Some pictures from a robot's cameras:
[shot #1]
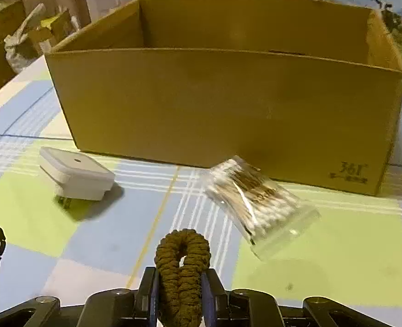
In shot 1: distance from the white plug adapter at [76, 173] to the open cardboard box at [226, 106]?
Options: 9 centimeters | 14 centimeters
14 centimeters
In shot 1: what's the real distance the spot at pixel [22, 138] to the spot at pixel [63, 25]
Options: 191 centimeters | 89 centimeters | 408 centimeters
89 centimeters
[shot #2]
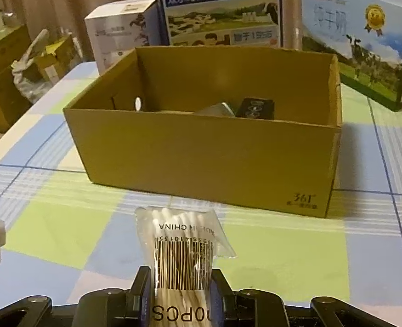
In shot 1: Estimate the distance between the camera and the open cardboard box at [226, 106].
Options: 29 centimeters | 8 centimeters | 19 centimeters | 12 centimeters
29 centimeters
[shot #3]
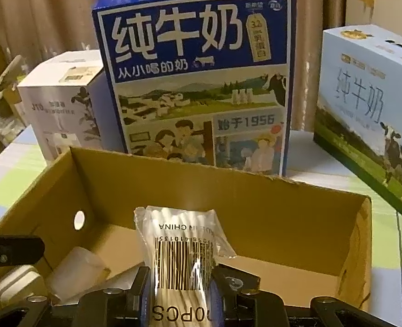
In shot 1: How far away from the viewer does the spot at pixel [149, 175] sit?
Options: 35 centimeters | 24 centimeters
35 centimeters
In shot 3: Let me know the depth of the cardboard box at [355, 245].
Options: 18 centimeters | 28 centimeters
28 centimeters
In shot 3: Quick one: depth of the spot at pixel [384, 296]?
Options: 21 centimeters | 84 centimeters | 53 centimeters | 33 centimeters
33 centimeters
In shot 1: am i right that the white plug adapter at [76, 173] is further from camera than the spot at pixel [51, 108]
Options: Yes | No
No
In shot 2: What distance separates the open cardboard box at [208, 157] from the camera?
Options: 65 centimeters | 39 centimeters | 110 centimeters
39 centimeters
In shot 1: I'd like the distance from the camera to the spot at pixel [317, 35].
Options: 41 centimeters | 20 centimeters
41 centimeters
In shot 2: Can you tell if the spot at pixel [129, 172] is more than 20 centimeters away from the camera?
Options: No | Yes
Yes
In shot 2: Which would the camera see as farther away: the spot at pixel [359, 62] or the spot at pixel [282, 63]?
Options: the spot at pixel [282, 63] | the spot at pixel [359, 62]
the spot at pixel [359, 62]
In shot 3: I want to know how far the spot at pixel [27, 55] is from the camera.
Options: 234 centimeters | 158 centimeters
158 centimeters
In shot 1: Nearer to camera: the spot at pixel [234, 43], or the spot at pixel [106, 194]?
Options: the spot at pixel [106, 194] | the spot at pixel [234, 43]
the spot at pixel [106, 194]
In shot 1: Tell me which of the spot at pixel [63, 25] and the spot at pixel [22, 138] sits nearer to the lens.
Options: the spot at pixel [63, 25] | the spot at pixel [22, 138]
the spot at pixel [22, 138]
